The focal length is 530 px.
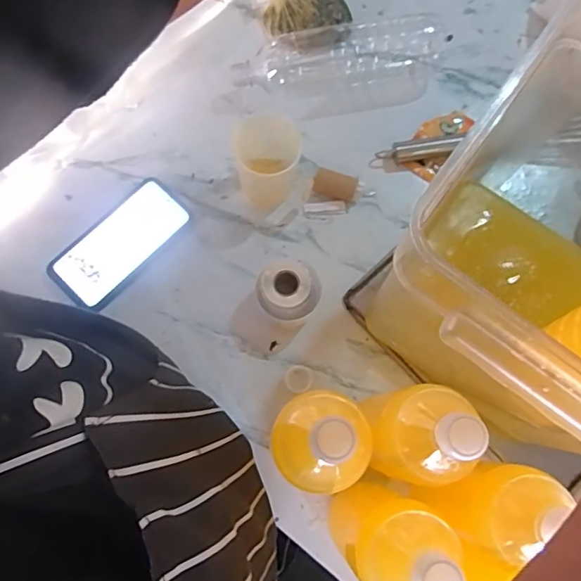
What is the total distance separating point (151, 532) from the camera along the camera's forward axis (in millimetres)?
213

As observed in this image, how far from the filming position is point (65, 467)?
202mm

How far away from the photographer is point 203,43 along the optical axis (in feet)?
2.34

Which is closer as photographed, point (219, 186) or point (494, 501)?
point (494, 501)

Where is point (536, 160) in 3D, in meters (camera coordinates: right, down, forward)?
(0.307, -0.163, 0.663)

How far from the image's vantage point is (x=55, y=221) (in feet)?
2.07

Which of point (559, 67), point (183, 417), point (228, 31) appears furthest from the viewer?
point (228, 31)

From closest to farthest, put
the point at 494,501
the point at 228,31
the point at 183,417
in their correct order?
the point at 183,417, the point at 494,501, the point at 228,31

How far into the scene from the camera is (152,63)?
0.70 metres

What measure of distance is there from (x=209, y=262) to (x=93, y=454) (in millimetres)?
426

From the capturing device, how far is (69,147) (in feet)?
2.01

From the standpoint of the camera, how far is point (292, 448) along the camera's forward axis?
386 mm

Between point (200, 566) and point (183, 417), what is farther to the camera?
point (183, 417)

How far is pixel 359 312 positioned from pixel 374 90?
0.29m

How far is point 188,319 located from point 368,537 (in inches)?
12.82

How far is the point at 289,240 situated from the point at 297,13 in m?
0.30

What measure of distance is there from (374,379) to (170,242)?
0.942 feet

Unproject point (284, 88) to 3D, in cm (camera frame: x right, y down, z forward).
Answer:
(-0.8, -25.4, 66.8)

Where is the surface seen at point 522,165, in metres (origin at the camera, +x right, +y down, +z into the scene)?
(0.288, -0.155, 0.658)

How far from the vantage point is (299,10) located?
2.247ft

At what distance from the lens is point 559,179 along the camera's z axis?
0.67 m

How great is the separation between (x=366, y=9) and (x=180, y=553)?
72.3 centimetres
